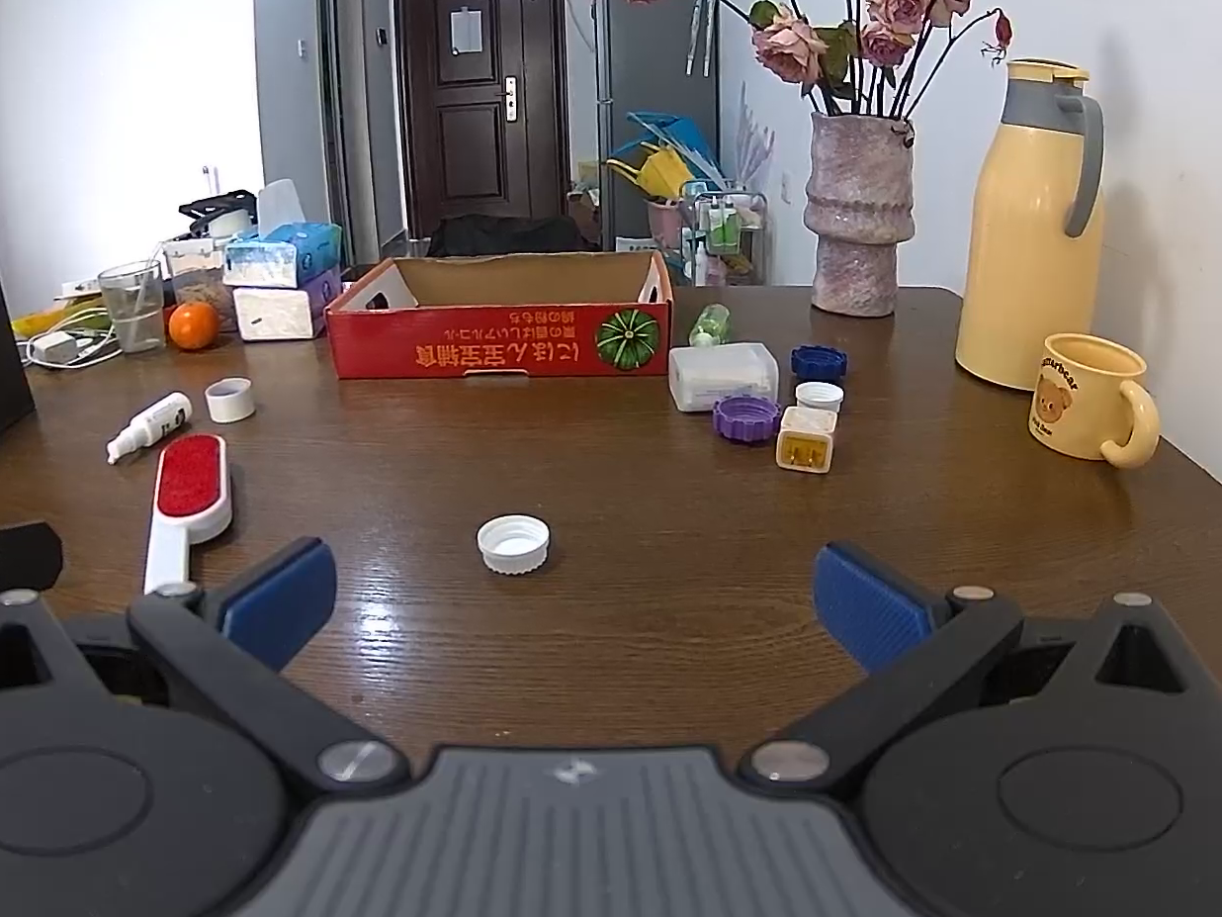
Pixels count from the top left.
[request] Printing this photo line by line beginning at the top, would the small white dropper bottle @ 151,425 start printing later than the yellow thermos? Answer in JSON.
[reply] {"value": "yes"}
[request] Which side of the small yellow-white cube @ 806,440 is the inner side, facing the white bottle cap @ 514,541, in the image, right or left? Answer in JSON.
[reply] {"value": "left"}
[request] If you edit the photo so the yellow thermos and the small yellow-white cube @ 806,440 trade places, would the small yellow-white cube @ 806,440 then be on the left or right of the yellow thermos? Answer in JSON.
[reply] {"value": "right"}
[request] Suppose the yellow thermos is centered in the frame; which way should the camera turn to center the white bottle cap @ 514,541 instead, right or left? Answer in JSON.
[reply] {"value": "left"}
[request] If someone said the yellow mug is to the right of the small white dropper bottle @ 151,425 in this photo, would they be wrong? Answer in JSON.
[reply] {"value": "no"}
